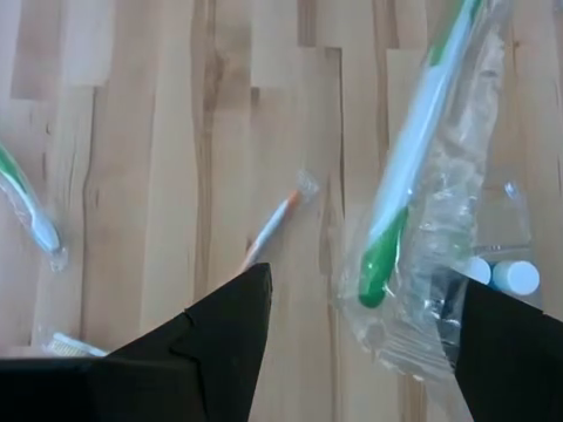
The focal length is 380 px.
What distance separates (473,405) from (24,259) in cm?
37.1

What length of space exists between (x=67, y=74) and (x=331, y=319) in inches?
13.05

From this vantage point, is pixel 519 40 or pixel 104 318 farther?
pixel 519 40

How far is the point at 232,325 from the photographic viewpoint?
74 millimetres

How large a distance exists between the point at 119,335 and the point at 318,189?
21.1 centimetres

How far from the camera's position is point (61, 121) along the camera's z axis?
1.198ft

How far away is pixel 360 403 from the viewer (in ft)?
1.026

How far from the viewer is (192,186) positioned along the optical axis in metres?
0.350

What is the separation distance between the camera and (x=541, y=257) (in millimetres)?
327

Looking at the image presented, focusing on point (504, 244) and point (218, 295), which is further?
point (504, 244)

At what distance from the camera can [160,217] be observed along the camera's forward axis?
0.346 meters

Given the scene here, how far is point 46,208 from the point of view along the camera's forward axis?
351 millimetres

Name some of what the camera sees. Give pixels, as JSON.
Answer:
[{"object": "wrapped toothbrush", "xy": [408, 198]}]

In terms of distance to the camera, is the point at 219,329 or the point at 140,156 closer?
the point at 219,329

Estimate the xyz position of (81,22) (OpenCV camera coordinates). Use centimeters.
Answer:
(-19.0, -18.0, 38.2)

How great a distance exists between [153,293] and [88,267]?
6.0 cm

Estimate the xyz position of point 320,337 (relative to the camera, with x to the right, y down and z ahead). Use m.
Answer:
(0.034, 0.108, 0.323)

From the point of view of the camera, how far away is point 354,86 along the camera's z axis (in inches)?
14.26
